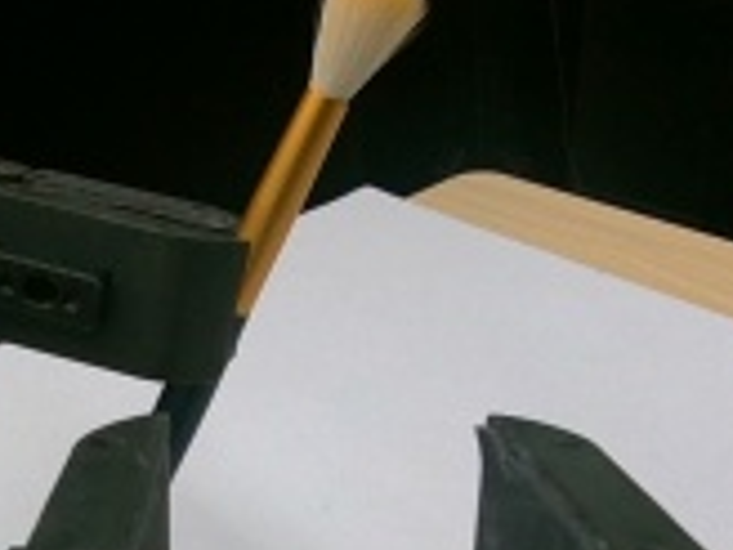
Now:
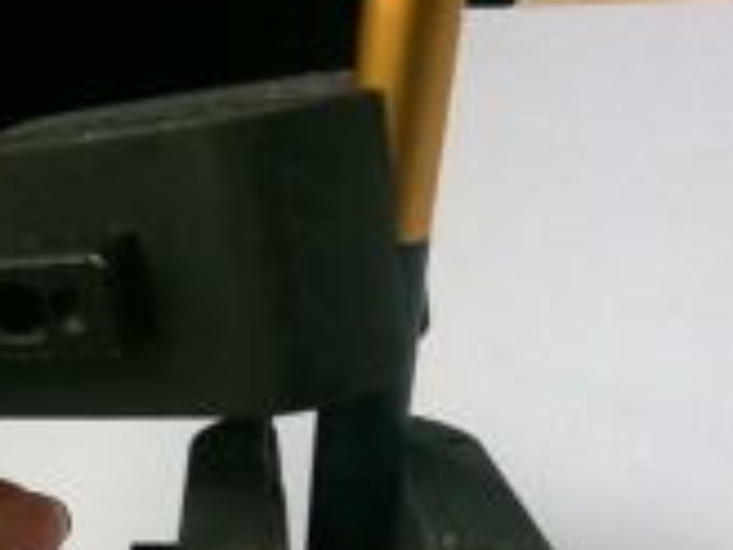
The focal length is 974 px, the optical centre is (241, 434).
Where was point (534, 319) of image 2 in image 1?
[365, 488]
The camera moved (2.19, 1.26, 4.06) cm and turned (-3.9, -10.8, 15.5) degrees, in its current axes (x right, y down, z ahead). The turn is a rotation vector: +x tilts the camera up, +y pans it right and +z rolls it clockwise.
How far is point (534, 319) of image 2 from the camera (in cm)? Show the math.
Match in image 1: (365, 488)
Lens distortion: small
Without the rotation = (365, 488) rotated by (3.9, 10.8, -15.5) degrees = (558, 361)
Disparity in y = 361 − 319 = 42 px
Pixels from centre = 361 − 434 = -73 px
Depth = (focal length × move down − pixels from centre × move ahead) / disparity = (974 × 1.26 − (-73) × 4.06) / 42 = (1227.24 − (-296.38)) / 42 = 1523.62 / 42 = 36.3 cm
